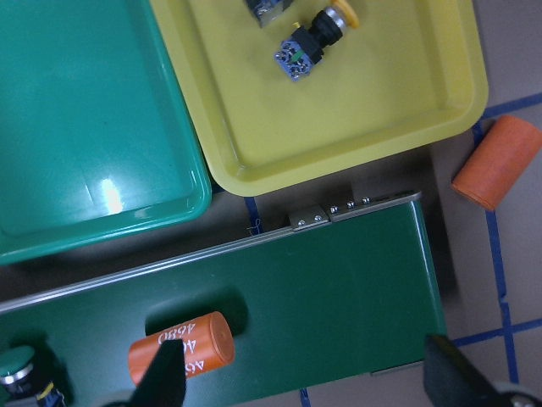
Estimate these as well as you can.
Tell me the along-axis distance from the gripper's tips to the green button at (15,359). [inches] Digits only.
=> 7.1
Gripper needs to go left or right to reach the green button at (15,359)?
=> left
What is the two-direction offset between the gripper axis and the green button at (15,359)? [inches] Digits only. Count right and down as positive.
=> [-9.6, 4.1]
